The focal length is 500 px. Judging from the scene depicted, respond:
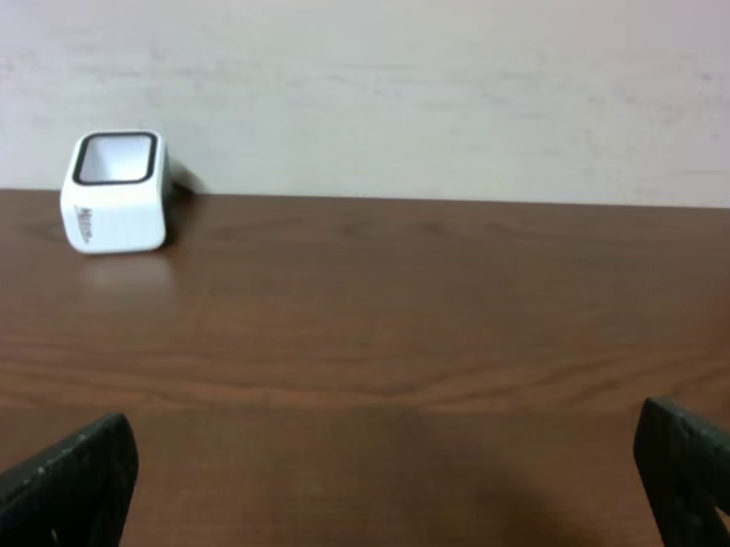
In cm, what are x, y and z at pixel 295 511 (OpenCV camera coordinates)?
(-3.6, 12.4, 25.7)

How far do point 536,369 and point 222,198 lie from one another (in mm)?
418

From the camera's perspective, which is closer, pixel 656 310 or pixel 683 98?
pixel 656 310

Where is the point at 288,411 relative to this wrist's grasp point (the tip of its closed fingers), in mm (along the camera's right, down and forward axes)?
(-51, 53, 220)

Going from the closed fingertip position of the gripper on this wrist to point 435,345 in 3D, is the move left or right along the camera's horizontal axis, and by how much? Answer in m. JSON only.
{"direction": "right", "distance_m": 0.051}

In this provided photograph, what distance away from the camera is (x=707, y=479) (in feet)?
0.246

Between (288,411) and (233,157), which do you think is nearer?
(288,411)

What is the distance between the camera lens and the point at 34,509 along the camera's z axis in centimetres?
6.9

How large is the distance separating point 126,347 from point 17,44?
39.6 cm

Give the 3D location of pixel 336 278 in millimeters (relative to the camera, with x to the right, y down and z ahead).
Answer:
(-25, 5, 451)

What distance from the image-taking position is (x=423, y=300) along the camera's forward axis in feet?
1.393

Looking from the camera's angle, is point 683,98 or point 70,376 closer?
point 70,376

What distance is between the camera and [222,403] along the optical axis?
0.321m

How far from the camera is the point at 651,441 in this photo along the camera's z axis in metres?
0.090

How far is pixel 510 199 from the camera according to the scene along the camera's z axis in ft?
2.012

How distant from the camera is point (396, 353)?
1.197 feet

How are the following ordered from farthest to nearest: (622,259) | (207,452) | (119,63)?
(119,63), (622,259), (207,452)

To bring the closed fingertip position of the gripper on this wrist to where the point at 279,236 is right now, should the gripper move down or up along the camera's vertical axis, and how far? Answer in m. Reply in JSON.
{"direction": "up", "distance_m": 0.073}

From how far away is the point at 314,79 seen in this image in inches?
21.50

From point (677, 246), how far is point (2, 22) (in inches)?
29.79

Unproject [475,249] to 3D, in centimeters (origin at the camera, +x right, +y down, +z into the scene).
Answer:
(11.4, -2.4, 50.6)

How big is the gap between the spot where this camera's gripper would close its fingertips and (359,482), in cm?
19.5

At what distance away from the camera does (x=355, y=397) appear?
0.326 meters

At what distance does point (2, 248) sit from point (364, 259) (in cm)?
35.4

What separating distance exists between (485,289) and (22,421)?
1.162 feet

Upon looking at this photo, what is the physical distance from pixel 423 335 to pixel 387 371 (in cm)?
5.2

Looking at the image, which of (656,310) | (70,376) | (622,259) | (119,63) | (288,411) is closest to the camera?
(288,411)
